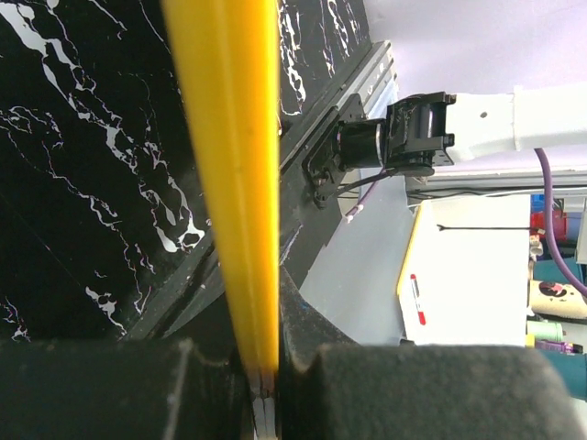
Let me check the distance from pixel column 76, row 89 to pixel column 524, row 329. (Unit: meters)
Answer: Approximately 2.820 meters
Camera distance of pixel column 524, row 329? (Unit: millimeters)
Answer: Approximately 2476 millimeters
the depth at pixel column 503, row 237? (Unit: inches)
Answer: Approximately 121.6 inches
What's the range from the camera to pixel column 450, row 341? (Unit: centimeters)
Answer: Approximately 116.8 centimeters
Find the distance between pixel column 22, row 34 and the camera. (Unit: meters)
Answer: Approximately 0.203 meters
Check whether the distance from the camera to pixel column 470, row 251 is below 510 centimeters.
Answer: Yep
